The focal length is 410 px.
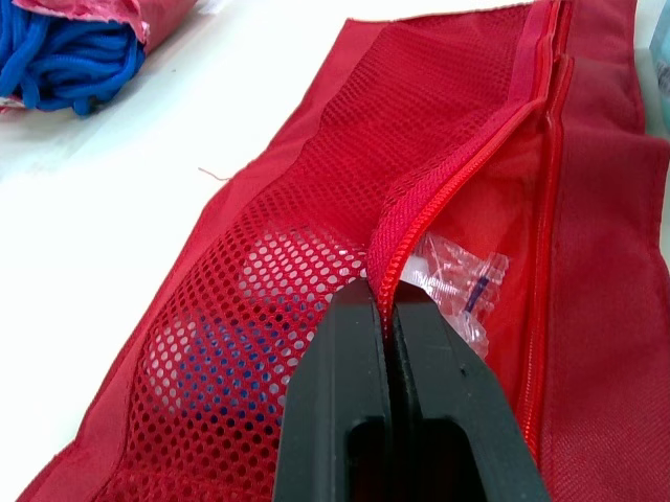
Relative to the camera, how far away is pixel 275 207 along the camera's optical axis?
0.14 metres

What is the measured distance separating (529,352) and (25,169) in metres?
0.32

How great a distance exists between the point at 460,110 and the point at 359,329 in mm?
126

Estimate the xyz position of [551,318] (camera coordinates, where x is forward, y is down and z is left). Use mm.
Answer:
(118, 19, -62)

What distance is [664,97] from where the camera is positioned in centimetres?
19.0

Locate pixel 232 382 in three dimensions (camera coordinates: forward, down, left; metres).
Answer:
(0.096, 0.030, 0.024)

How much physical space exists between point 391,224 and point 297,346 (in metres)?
0.04

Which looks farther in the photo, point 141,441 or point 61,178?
point 61,178

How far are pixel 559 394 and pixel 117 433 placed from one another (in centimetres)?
11.3

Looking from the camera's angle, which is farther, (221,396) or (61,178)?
(61,178)

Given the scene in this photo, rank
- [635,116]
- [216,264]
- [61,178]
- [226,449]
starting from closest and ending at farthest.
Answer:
[226,449], [216,264], [635,116], [61,178]

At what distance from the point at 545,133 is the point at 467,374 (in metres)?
0.13

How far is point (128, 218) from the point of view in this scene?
0.686ft

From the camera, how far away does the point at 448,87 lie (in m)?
0.17

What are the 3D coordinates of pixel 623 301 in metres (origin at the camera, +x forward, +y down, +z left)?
(0.122, 0.014, -0.086)

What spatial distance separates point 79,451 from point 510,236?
141mm

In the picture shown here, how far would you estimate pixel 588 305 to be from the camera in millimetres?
121

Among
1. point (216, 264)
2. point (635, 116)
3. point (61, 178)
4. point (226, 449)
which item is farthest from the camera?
point (61, 178)

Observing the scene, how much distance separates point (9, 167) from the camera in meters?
0.28

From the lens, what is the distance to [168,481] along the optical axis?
0.294 ft

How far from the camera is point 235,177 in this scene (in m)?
0.20

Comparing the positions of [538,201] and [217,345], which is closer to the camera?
[217,345]

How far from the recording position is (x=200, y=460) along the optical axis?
0.09m
